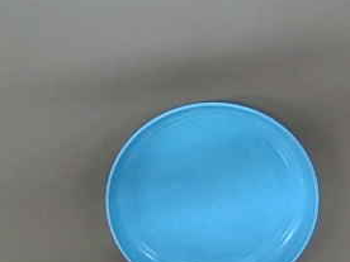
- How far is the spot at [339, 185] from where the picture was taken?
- approx. 0.471 m
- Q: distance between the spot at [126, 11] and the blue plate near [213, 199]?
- approx. 0.193 m
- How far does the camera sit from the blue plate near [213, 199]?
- approx. 0.474 m
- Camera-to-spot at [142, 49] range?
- approx. 0.444 m
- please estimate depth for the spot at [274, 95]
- approx. 0.450 m
